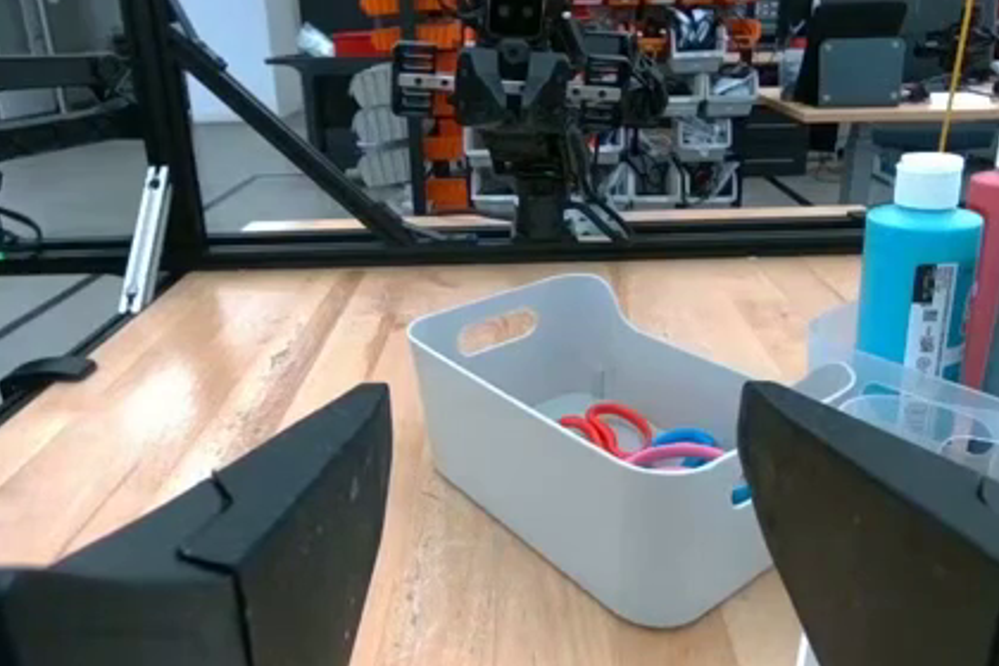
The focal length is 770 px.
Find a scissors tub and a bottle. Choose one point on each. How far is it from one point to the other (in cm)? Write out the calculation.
Scissors tub: at (529, 355), depth ≈ 46.9 cm
Bottle: at (921, 229), depth ≈ 34.5 cm
Difference in the image plane ≈ 18.4 cm
Depth difference = 46.9 - 34.5 = 12.4 cm
Straight-line distance = sqrt(difference in the image plane^2 + depth difference^2) = sqrt(18.4^2 + 12.4^2) = 22.2 cm
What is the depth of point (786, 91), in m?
2.302
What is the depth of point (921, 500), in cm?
6.9
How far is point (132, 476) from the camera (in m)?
0.430
